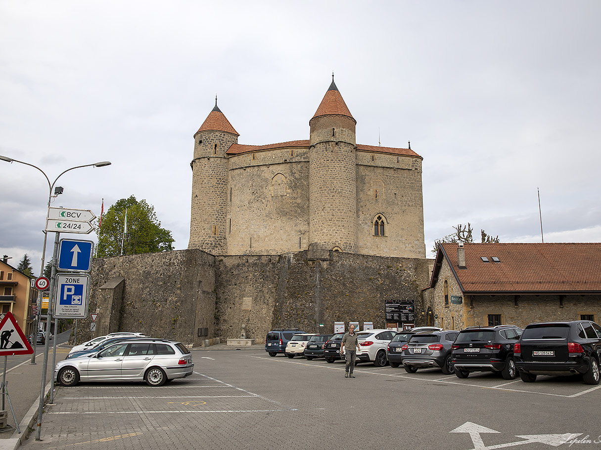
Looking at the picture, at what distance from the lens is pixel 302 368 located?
1983 centimetres

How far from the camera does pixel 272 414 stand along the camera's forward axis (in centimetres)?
908

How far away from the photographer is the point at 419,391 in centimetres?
1201

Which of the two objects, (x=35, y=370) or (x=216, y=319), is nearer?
(x=35, y=370)

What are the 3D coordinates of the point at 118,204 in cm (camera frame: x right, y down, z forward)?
(-2268, -253, 6202)

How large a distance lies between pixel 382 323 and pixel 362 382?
23183mm

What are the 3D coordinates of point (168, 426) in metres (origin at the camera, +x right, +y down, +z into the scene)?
(-2.18, 3.34, 8.24)

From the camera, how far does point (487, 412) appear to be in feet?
29.2

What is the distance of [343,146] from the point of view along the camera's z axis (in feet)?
146

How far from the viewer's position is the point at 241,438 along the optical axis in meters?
7.18

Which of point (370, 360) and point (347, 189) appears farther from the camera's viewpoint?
point (347, 189)

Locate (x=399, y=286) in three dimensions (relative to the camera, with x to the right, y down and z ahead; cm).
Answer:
(765, 476, 3822)

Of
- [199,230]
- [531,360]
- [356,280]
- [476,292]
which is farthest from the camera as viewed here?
[199,230]

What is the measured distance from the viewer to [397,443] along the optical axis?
6.70 m

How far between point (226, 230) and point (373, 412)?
131 feet

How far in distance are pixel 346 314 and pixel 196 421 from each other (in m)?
28.3

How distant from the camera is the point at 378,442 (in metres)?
6.79

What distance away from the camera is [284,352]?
27.1 m

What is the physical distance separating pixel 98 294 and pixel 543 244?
3386 centimetres

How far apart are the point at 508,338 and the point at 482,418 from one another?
280 inches

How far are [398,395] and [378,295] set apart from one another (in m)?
26.5

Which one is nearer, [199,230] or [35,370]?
[35,370]

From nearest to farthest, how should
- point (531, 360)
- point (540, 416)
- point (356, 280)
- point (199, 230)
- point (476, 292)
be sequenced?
point (540, 416), point (531, 360), point (476, 292), point (356, 280), point (199, 230)
